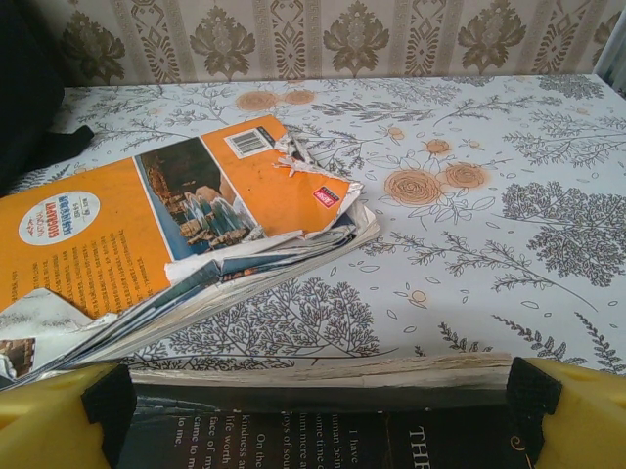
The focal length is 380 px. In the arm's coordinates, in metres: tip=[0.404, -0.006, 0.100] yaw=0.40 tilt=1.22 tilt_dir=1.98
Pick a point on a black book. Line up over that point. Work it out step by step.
Black book: pixel (324, 435)
Spot straight below the gripper: (325, 458)
Error right in the picture ≈ 0.000 m
Error up in the picture ≈ 0.008 m
Picture right, in the arm's axes = (cos(yaw), sin(yaw)) = (cos(0.40), sin(0.40)) = (0.921, 0.389)
Picture up, in the arm's axes = (-sin(yaw), cos(yaw)) = (-0.389, 0.921)
Move = error right × picture right + error up × picture up = 0.000 × (0.921, 0.389) + 0.008 × (-0.389, 0.921) = (-0.003, 0.007) m
Goal = tip + move = (0.404, -0.006) + (-0.003, 0.007) = (0.401, 0.001) m
Length of the move = √((-0.003)² + 0.007²) = 0.008 m
Lined up before moving (within 0.02 m)? 0.008 < 0.02, so yes
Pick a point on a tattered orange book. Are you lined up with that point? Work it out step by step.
Tattered orange book: pixel (186, 225)
Spot straight below the gripper: (325, 458)
Error right in the picture ≈ -0.082 m
Error up in the picture ≈ 0.130 m
Picture right, in the arm's axes = (cos(yaw), sin(yaw)) = (cos(0.40), sin(0.40)) = (0.921, 0.389)
Picture up, in the arm's axes = (-sin(yaw), cos(yaw)) = (-0.389, 0.921)
Move = error right × picture right + error up × picture up = -0.082 × (0.921, 0.389) + 0.130 × (-0.389, 0.921) = (-0.126, 0.088) m
Goal = tip + move = (0.404, -0.006) + (-0.126, 0.088) = (0.278, 0.082) m
Length of the move = √((-0.126)² + 0.088²) = 0.154 m
Lined up (within 0.02 m)? 0.154 ≥ 0.02, so no
